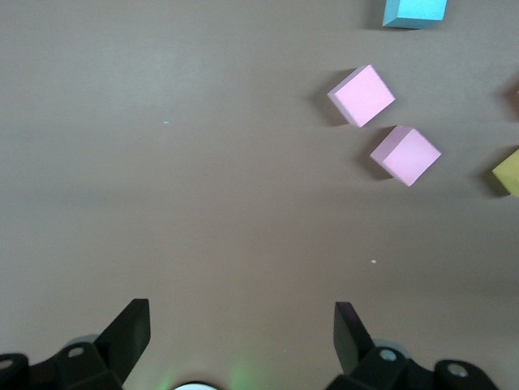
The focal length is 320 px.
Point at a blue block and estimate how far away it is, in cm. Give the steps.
Location: (404, 14)
Edge pixels: (384, 14), (443, 14)
Apparent size = 443 - 384 = 59 px
True size ~ 7.6 cm
Depth = focal length * true size / apparent size = 320 * 7.6 / 59 = 41.2 cm
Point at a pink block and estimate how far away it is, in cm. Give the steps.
Location: (362, 95)
Edge pixels: (347, 77), (376, 114)
Apparent size = sqrt((376 - 347)**2 + (114 - 77)**2) = 47 px
True size ~ 6.5 cm
Depth = focal length * true size / apparent size = 320 * 6.5 / 47 = 44.3 cm
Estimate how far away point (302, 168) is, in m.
0.528
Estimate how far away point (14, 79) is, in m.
0.493
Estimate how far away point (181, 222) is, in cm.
56.2
